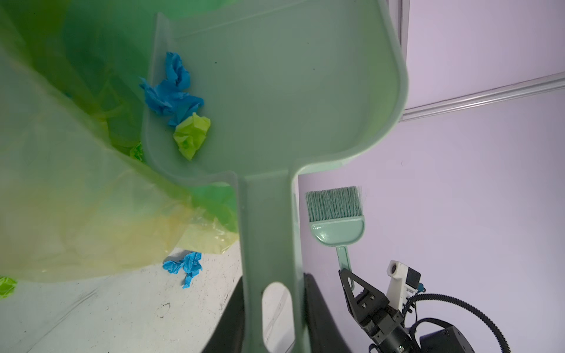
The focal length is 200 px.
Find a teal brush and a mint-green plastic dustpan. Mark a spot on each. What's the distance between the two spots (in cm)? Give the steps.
Teal brush: at (336, 217), depth ≈ 44.5 cm
Mint-green plastic dustpan: at (297, 69), depth ≈ 13.5 cm
Difference in the image plane ≈ 19.7 cm
Depth difference = 44.5 − 13.5 = 31.0 cm
Distance = √(difference in the image plane² + depth difference²) = √(19.7² + 31.0²) = 36.7 cm
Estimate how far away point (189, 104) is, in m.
0.140
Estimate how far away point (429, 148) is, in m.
0.682
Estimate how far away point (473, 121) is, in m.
0.631
